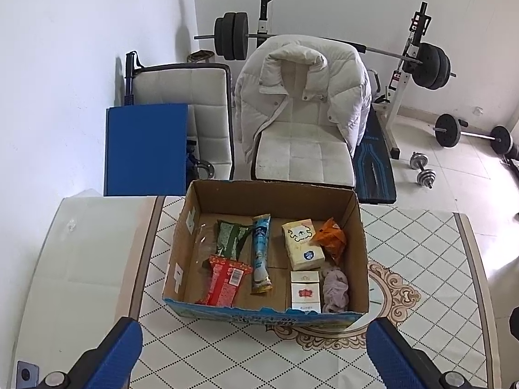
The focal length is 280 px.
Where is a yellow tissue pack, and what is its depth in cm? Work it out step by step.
Position in the image: (300, 244)
Opposite edges: (297, 221), (309, 270)
Size in pixels = √((309 − 297)² + (270 − 221)²) = 50 px
True size ≈ 10.4 cm
Depth = focal length × true size / size in pixels = 280 × 10.4 / 50 = 58.2 cm
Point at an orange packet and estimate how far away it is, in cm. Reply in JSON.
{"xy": [330, 237], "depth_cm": 54.3}
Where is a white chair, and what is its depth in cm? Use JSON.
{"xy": [299, 154], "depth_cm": 120.1}
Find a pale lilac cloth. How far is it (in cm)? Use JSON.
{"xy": [335, 290], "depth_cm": 50.6}
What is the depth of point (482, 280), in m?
0.56
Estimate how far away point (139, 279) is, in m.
0.57
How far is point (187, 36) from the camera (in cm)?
152.7
